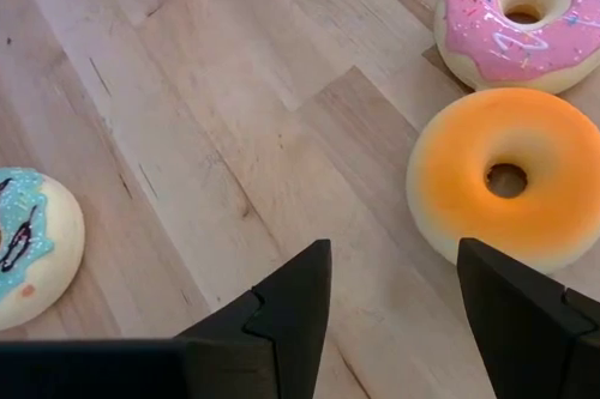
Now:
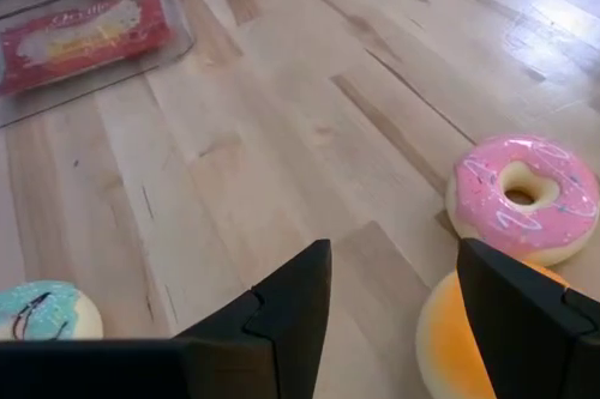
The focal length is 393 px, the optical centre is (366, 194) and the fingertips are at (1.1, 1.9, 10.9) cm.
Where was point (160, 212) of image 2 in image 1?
[114, 85]
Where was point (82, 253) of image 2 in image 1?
[41, 138]
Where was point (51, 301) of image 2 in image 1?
[13, 186]
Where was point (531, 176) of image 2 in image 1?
out of view
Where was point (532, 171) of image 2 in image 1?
out of view
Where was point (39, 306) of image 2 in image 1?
[2, 192]
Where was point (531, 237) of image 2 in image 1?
[534, 59]
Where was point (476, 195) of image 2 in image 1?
[469, 17]
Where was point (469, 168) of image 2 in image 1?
out of view
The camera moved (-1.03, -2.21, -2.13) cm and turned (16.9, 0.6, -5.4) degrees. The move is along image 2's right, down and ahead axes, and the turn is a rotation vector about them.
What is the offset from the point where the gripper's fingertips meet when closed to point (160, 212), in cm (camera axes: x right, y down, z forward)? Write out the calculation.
Same point in image 1: (114, 85)
Lens distortion: small
Corrected for the turn = (114, 85) rotated by (-16.9, -0.6, 5.4) degrees = (125, 181)
Disparity in x = 125 − 160 = -35 px
Pixels from centre = 125 − 366 = -241 px
Depth = (focal length × move right − pixels from centre × move ahead) ÷ disparity = (393 × (-1.03) − (-241) × (-2.13)) ÷ (-35) = (-404.79 − 513.33) ÷ (-35) = -918.12 ÷ (-35) = 26.2 cm
Right of the camera ≈ -13.9 cm
Down from the camera ≈ 1.2 cm
From the fingertips = (right, down, depth) − fingertips = (-13.9, 1.2, 26.2) − (1.1, 1.9, 10.9) = (-15.0, -0.7, 15.3) cm
Is that point where the fingertips would close? no
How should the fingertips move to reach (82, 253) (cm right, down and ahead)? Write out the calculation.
Same point in image 1: (41, 138)
Lens distortion: small
Corrected for the turn = (41, 138) rotated by (-16.9, -0.6, 5.4) degrees = (38, 224)
Disparity in x = 38 − 82 = -44 px
Pixels from centre = 38 − 366 = -328 px
Depth = (focal length × move right − pixels from centre × move ahead) ÷ disparity = (393 × (-1.03) − (-328) × (-2.13)) ÷ (-44) = (-404.79 − 698.64) ÷ (-44) = -1103.43 ÷ (-44) = 25.1 cm
Right of the camera ≈ -18.4 cm
Down from the camera ≈ 3.8 cm
From the fingertips = (right, down, depth) − fingertips = (-18.4, 3.8, 25.1) − (1.1, 1.9, 10.9) = (-19.5, 1.9, 14.2) cm
Is that point where the fingertips would close? no
